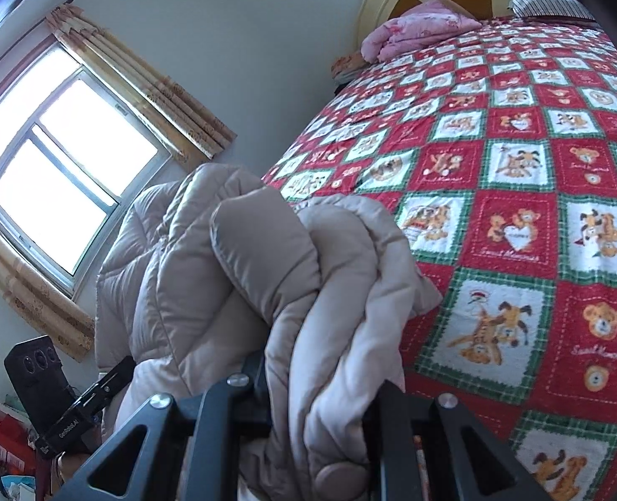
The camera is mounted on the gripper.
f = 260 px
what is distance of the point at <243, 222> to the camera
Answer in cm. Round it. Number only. 11
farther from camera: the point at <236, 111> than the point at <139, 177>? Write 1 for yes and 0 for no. 1
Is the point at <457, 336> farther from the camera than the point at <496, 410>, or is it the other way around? point at <457, 336>
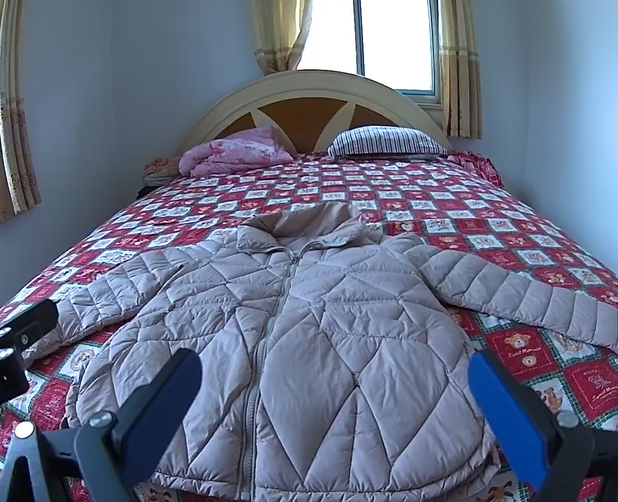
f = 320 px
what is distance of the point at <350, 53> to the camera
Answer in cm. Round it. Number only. 179
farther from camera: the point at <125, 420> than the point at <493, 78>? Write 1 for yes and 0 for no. 0
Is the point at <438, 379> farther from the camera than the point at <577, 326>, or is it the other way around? point at <577, 326>
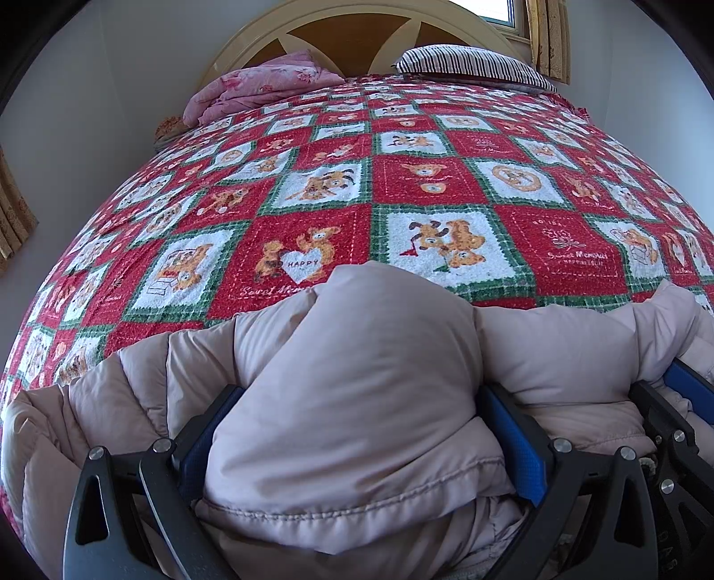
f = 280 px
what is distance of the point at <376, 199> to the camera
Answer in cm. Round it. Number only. 19
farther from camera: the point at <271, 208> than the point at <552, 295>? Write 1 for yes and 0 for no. 1
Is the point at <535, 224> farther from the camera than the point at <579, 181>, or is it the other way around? point at <579, 181>
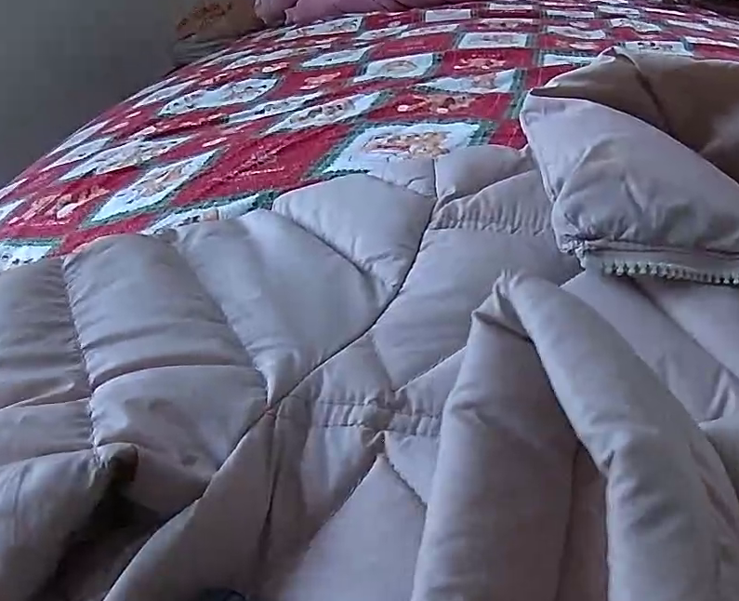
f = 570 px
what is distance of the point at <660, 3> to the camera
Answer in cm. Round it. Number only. 95
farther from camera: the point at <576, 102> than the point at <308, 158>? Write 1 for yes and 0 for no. 0
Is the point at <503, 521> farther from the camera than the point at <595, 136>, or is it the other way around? point at <595, 136>
